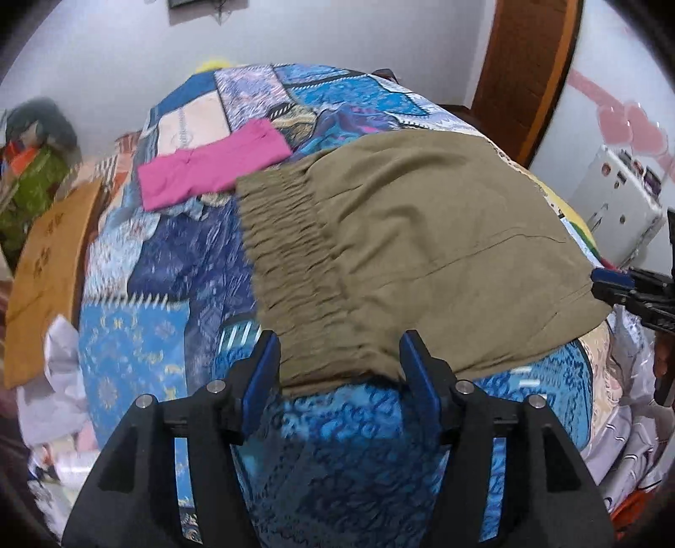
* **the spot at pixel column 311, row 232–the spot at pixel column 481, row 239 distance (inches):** 4.4
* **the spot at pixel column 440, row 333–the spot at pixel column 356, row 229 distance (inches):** 3.1
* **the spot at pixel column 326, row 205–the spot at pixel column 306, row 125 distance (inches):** 11.7
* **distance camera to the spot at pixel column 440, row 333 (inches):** 4.8
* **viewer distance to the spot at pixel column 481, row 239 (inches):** 6.0
